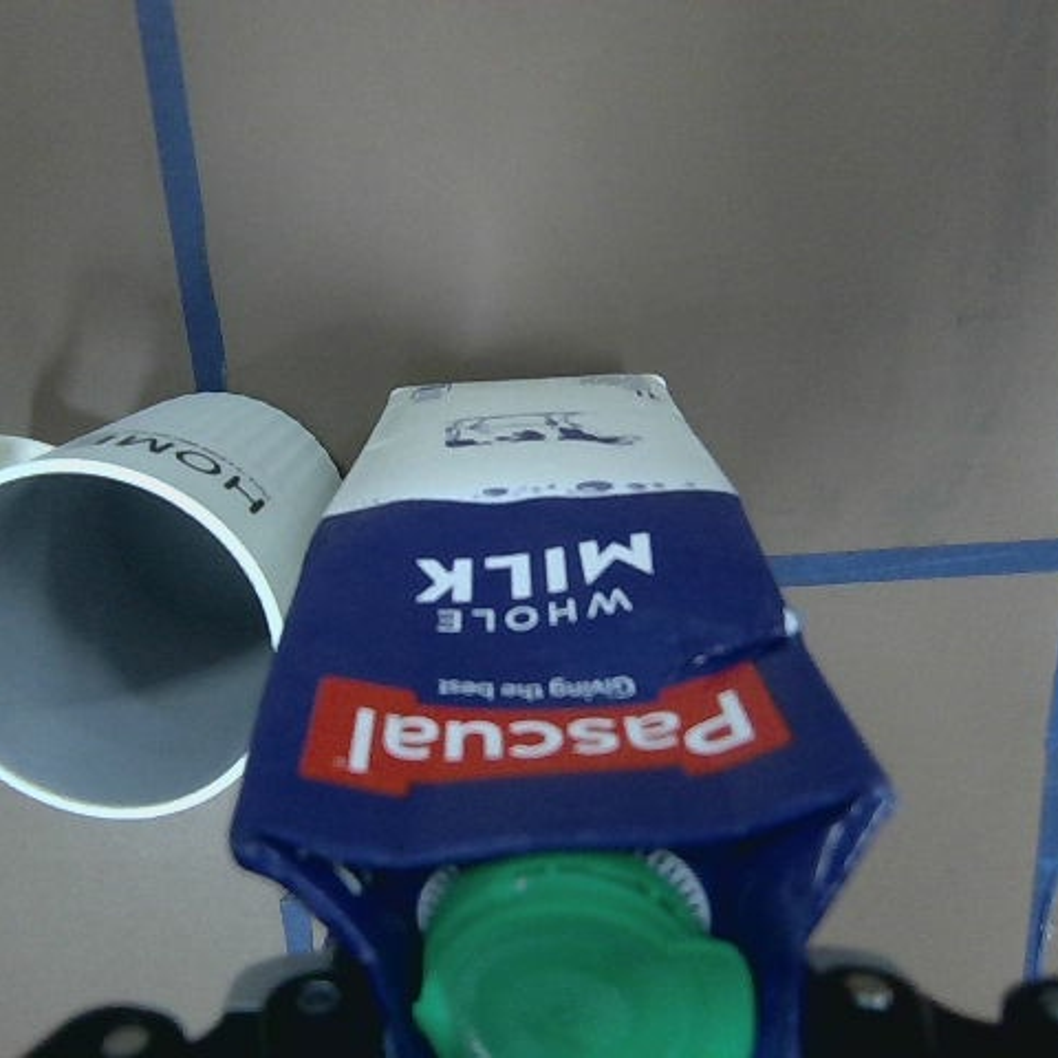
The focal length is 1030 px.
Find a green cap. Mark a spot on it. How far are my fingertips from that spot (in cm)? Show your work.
Where the fingertips would meet: pixel (536, 898), depth ≈ 16.0 cm
Green cap: pixel (567, 959), depth ≈ 10.5 cm
Ahead = object depth - fingertip depth = 10.5 - 16.0 = -5.5 cm
Right of the fingertips ≈ -0.1 cm
Down from the fingertips ≈ -1.3 cm
Straight-line distance = √(ahead² + right² + down²) = √((-5.5)² + (-0.1)² + (-1.3)²) = 5.7 cm
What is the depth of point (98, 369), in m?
0.30
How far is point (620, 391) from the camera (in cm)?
25.0
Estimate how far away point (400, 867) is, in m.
0.11
